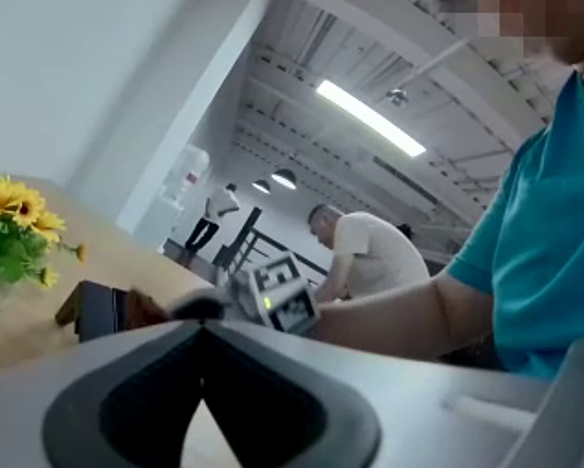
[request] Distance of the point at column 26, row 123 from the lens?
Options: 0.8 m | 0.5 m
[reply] 0.5 m
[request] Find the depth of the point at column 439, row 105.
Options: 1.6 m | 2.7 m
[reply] 2.7 m
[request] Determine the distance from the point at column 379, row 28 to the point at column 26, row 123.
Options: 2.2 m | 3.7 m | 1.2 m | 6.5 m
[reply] 2.2 m
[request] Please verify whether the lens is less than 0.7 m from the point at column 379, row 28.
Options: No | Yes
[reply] No
